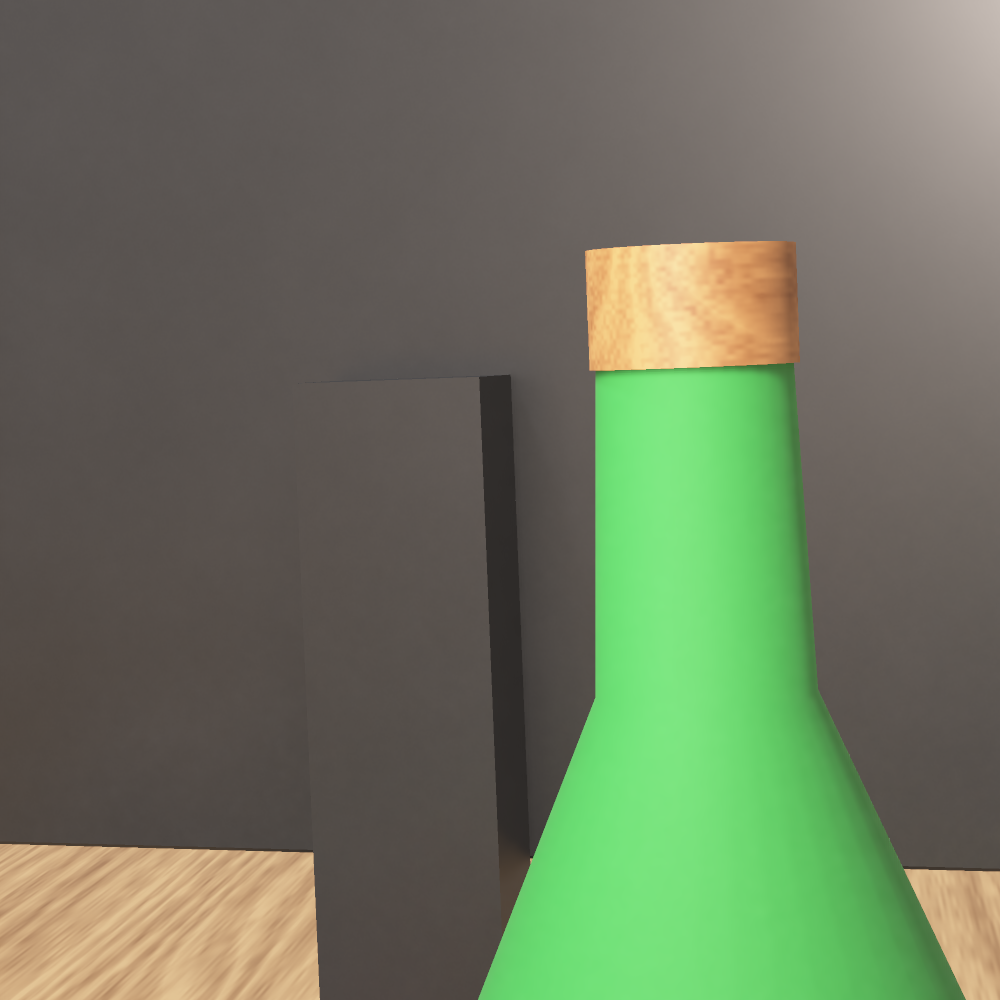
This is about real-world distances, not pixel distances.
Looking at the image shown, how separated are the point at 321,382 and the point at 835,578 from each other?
0.150m

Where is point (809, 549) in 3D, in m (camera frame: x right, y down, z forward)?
(0.083, 0.013, 0.737)

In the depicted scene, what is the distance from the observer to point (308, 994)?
1237 millimetres

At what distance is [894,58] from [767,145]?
4.1cm

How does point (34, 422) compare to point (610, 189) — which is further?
point (34, 422)

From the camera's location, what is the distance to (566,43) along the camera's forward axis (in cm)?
75.1

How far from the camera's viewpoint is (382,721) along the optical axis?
2.474 ft

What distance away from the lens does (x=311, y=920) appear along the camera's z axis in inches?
55.05

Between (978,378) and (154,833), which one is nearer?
(978,378)

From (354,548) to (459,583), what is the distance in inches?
1.26

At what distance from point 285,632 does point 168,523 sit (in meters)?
0.048

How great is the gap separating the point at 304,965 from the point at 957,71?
0.702 meters

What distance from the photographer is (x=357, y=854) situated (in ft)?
2.491

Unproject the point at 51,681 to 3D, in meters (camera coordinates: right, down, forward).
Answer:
(-0.134, 0.054, 0.819)

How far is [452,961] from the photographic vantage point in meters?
0.752

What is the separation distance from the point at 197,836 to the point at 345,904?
0.065 metres

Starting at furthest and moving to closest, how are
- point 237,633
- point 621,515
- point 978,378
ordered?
point 237,633, point 978,378, point 621,515

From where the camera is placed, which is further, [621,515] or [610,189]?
[610,189]

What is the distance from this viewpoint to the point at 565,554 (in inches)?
29.95

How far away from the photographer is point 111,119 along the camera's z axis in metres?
0.800

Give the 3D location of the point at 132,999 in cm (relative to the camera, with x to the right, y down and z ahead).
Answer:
(-16.6, 22.6, 124.1)

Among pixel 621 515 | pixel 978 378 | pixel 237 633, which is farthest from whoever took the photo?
pixel 237 633

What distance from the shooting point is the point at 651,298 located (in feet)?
1.241
